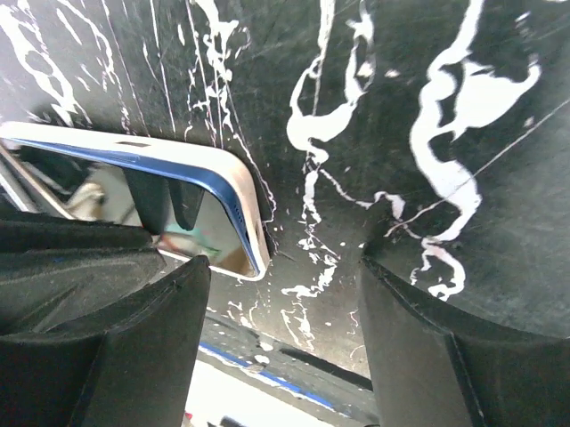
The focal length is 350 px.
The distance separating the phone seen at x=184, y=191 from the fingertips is 5.0 centimetres.
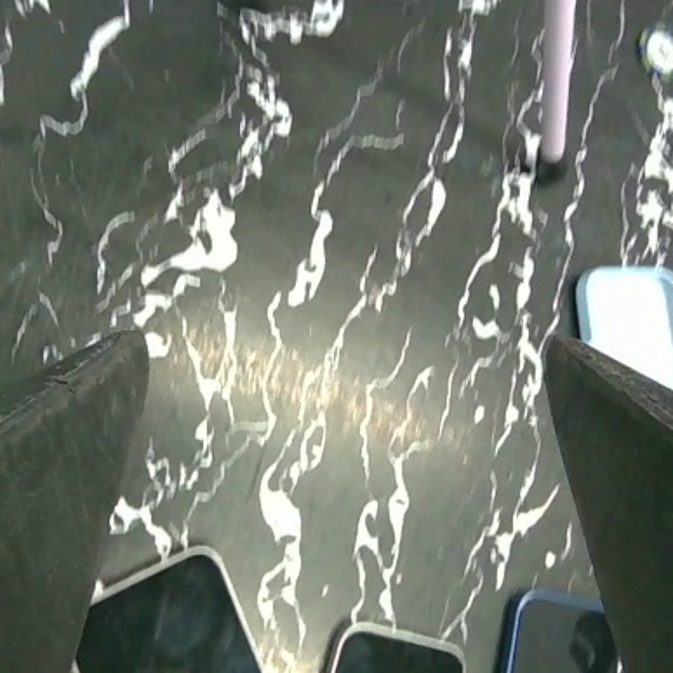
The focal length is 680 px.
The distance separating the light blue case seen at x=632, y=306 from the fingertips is 32.6 centimetres.
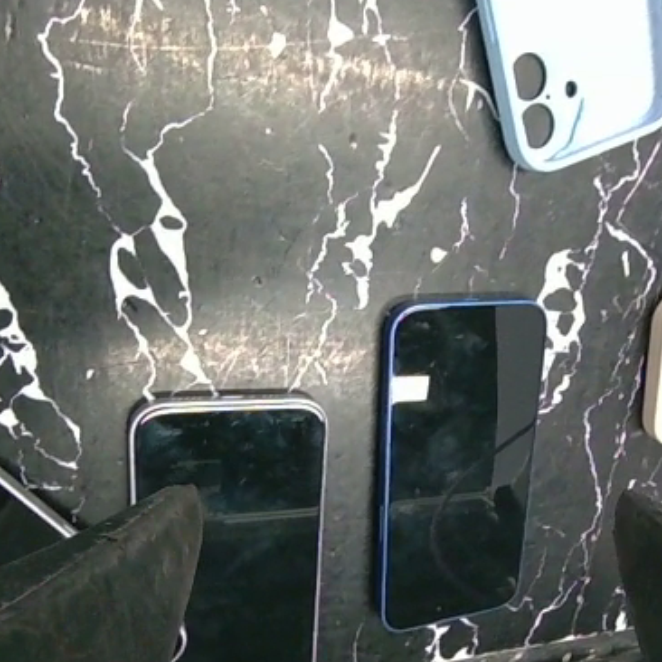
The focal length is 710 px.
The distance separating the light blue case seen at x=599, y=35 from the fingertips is 20.9 centimetres.
